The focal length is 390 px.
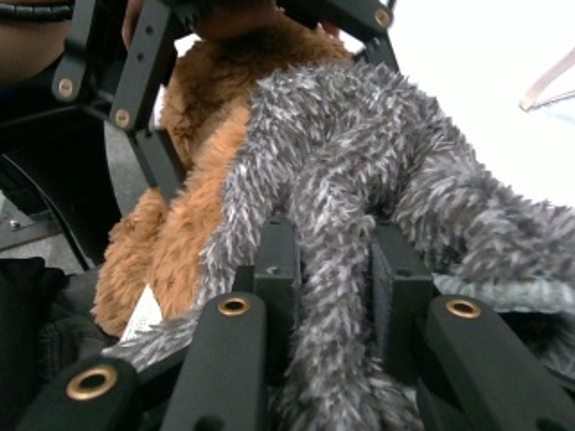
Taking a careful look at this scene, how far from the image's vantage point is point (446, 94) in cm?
33.4

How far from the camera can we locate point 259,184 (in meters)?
0.117

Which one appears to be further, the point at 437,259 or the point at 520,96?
the point at 520,96

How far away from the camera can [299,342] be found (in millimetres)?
76

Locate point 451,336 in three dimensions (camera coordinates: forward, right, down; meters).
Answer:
(0.061, 0.026, 0.019)

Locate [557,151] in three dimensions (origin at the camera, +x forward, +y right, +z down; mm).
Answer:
(274, 191, -45)

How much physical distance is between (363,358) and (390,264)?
0.020 m

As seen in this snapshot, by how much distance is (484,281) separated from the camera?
8.9 centimetres

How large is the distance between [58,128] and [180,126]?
0.258 meters

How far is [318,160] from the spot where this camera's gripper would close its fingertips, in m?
0.023

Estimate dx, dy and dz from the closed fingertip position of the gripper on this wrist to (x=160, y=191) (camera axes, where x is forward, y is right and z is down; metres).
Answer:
(0.053, -0.062, -0.017)

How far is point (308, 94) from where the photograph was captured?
132 millimetres

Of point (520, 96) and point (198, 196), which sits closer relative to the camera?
point (198, 196)

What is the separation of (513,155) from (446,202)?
225 mm

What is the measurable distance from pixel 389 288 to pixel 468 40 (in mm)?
387

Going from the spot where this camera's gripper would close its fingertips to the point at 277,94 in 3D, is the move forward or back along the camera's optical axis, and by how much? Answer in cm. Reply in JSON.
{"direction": "forward", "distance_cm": 2.4}

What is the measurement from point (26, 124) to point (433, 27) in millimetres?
411

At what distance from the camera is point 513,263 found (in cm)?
8.7

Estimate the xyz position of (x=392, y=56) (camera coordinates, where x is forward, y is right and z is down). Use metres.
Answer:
(0.158, 0.043, -0.064)

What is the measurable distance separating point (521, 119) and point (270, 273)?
0.302 m

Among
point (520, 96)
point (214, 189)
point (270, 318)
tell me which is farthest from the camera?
point (520, 96)

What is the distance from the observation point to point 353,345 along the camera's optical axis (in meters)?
0.076

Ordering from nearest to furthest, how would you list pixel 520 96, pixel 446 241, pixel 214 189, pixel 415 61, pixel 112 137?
pixel 446 241 → pixel 214 189 → pixel 520 96 → pixel 415 61 → pixel 112 137

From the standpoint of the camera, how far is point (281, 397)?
0.236 ft

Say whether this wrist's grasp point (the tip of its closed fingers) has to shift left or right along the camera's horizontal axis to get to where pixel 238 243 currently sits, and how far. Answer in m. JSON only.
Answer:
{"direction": "left", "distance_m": 0.022}

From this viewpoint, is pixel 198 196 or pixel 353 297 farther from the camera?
pixel 198 196

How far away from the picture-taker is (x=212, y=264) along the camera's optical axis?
0.342 feet
